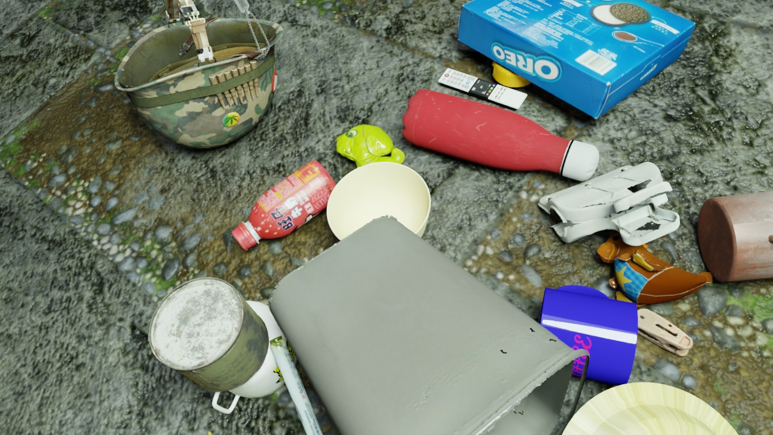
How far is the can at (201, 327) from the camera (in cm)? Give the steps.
Endpoints: (160, 302), (261, 365)
Physical span ≈ 11.5 cm
Apparent span = √((261 - 160)² + (365 - 302)²) = 119 px
Focal length ≈ 550 px
Depth = focal length × physical span / apparent span = 550 × 11.5 / 119 = 53.2 cm
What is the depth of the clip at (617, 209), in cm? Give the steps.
Endpoints: (553, 230), (671, 186)
Physical span ≈ 13.7 cm
Apparent span = √((671 - 553)² + (230 - 186)²) = 126 px
Depth = focal length × physical span / apparent span = 550 × 13.7 / 126 = 59.8 cm
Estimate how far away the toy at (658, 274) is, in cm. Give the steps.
Endpoints: (597, 248), (697, 290)
Physical span ≈ 11.4 cm
Apparent span = √((697 - 597)² + (290 - 248)²) = 108 px
Depth = focal length × physical span / apparent span = 550 × 11.4 / 108 = 58.1 cm
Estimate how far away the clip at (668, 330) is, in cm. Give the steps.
Endpoints: (637, 314), (692, 346)
Physical span ≈ 6.4 cm
Apparent span = √((692 - 637)² + (346 - 314)²) = 64 px
Depth = focal length × physical span / apparent span = 550 × 6.4 / 64 = 55.0 cm
